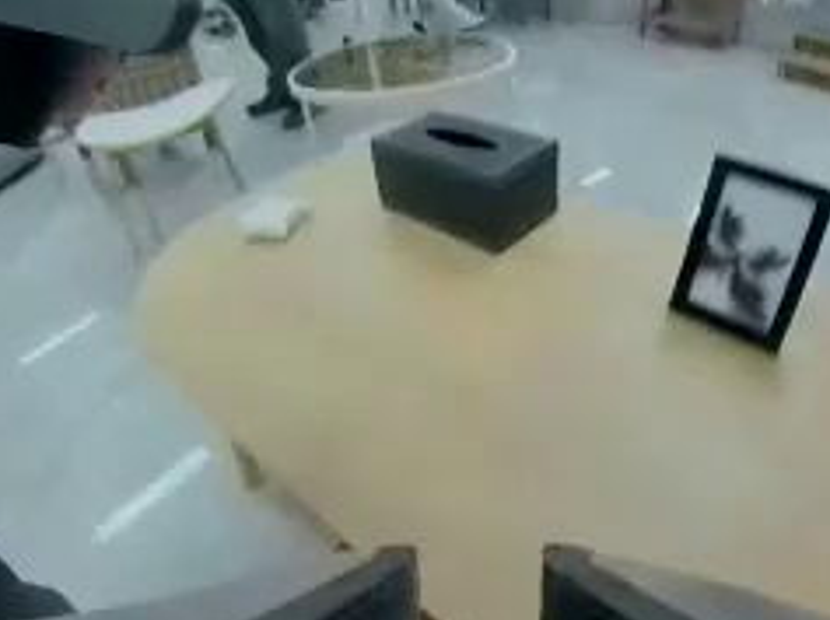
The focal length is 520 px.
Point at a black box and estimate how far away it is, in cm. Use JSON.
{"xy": [478, 183], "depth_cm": 54.7}
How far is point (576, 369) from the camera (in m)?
0.441
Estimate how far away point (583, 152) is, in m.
1.868
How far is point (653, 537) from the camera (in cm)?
32.0
